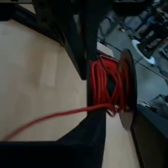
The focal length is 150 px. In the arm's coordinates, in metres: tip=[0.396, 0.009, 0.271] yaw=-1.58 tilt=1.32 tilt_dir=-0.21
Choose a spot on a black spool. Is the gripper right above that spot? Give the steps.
Black spool: at (125, 86)
Where the gripper would land: (120, 110)
Offset right in the picture ≈ -0.004 m
Offset up in the picture ≈ 0.013 m
Picture right, in the arm's axes = (cos(yaw), sin(yaw)) = (cos(-1.58), sin(-1.58)) = (-0.009, -1.000)
Picture up, in the arm's axes = (-sin(yaw), cos(yaw)) = (1.000, -0.009)
Move = offset right × picture right + offset up × picture up = -0.004 × (-0.009, -1.000) + 0.013 × (1.000, -0.009) = (0.013, 0.004) m
Target = tip + move = (0.396, 0.009) + (0.013, 0.004) = (0.409, 0.013) m
Distance to move = √(0.013² + 0.004²) = 0.014 m
Lined up (within 0.02 m)? 0.014 < 0.02, so yes
